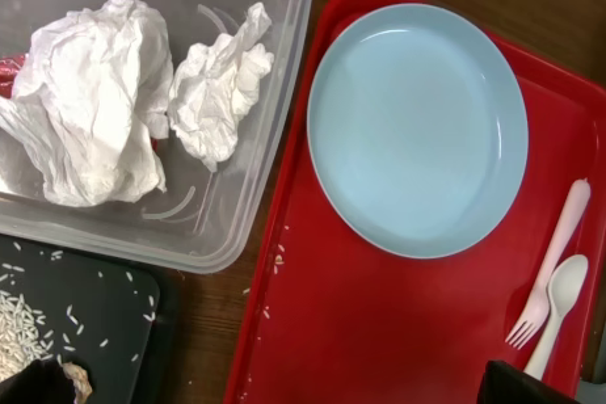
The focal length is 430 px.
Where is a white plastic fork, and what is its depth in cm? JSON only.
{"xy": [535, 310], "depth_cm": 35.1}
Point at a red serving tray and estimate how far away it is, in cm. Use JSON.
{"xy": [375, 329], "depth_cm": 32.2}
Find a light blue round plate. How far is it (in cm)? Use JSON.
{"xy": [420, 134], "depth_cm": 32.8}
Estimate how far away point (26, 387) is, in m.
0.079
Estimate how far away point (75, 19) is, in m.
0.223
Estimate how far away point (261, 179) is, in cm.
19.3
